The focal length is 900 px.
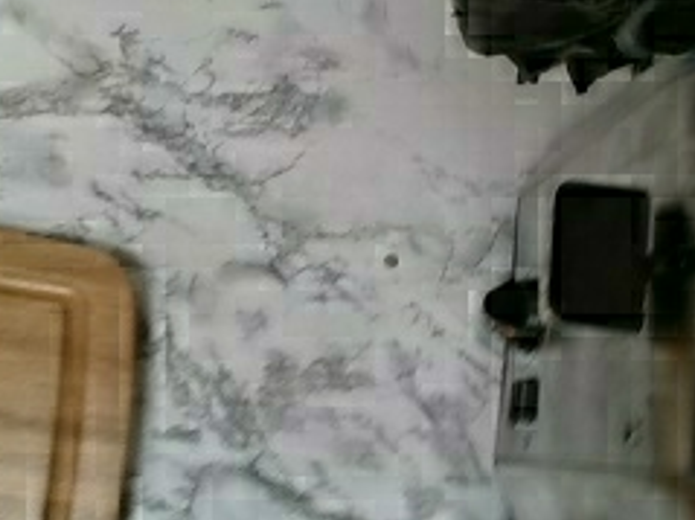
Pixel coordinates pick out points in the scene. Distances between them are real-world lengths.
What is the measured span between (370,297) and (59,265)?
124 millimetres

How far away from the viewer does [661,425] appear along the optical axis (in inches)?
9.05

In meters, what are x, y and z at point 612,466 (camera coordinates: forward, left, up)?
(0.247, -0.073, -0.057)

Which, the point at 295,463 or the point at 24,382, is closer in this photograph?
the point at 24,382

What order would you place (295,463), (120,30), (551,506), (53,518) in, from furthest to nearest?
(120,30) > (295,463) > (53,518) > (551,506)

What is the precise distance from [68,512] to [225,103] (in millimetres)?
175

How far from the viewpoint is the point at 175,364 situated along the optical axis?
36.7cm

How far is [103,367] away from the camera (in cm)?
34.5

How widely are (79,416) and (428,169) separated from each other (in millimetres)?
176

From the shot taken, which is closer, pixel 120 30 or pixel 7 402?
pixel 7 402

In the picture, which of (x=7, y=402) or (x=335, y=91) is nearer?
(x=7, y=402)

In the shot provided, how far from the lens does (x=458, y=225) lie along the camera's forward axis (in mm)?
393

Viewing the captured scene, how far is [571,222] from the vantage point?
23.5cm

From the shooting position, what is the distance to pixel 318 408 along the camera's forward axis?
37.0 cm

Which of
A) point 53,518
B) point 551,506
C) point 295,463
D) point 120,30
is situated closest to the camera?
point 551,506

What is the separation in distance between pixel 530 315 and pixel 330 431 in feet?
0.32

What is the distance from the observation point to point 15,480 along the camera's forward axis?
1.098ft

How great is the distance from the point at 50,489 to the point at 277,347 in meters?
0.10

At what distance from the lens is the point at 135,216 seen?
1.236 ft

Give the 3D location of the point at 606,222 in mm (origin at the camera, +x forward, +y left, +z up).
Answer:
(235, -69, 10)

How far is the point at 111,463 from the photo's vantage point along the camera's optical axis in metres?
0.34

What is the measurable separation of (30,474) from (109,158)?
12.9 cm

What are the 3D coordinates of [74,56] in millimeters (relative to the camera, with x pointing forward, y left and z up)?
(389, 116, 87)
